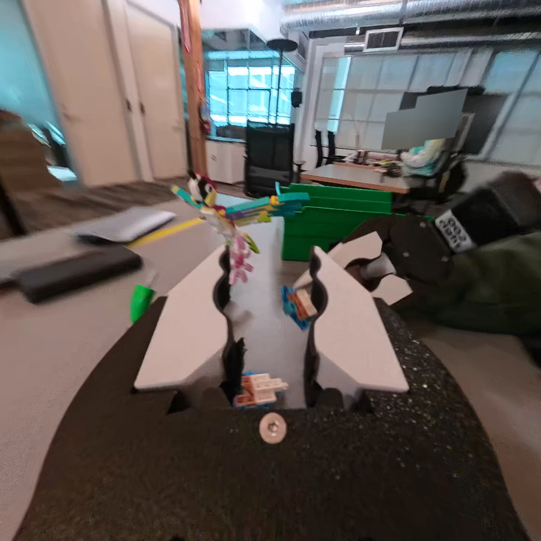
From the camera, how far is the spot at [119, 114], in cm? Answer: 352.4 cm
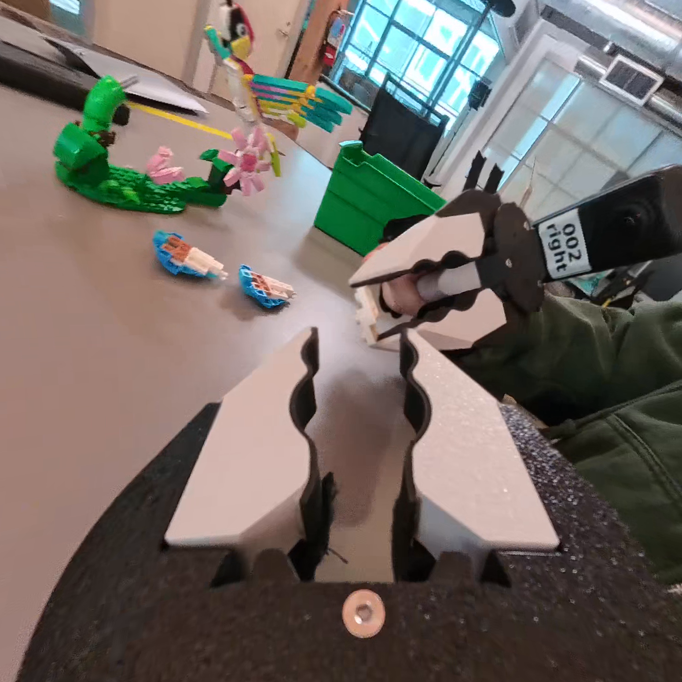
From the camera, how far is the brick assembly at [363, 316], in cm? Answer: 15.8 cm
